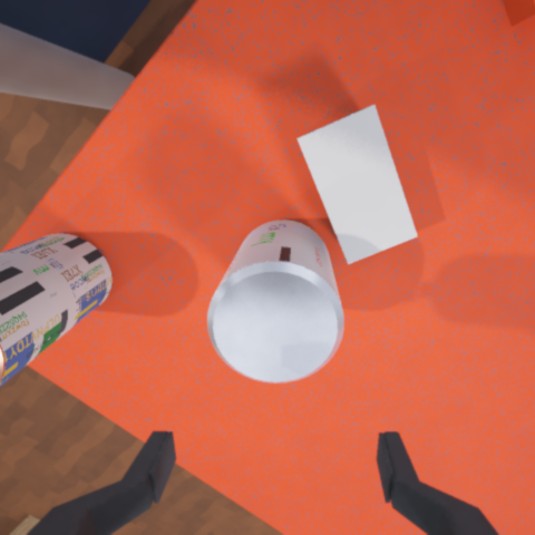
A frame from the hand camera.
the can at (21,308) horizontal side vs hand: left
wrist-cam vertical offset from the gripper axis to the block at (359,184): 8.3 cm up
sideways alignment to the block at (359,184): 4.5 cm to the right
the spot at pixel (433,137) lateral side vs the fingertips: right
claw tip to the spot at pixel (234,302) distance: 7.5 cm
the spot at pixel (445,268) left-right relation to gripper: right
